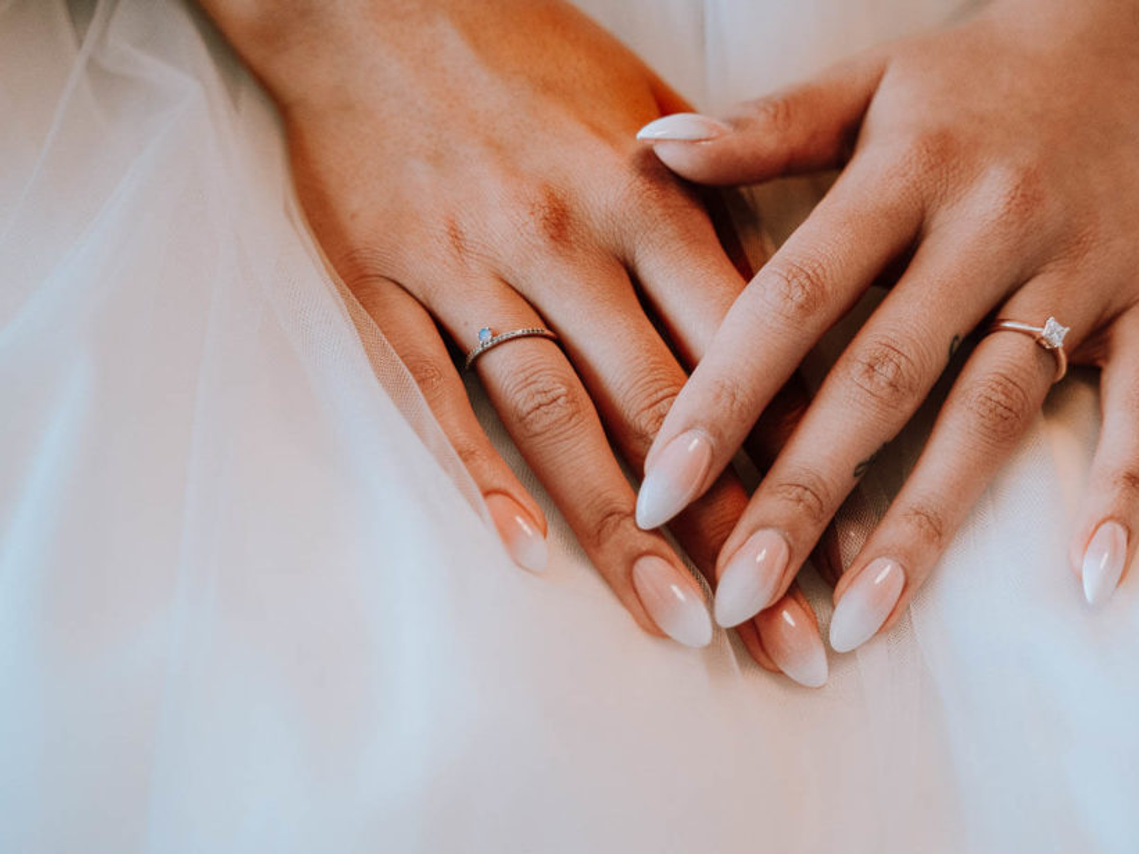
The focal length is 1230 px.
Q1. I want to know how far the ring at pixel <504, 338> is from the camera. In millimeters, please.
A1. The camera is 226mm from the ring at pixel <504, 338>.

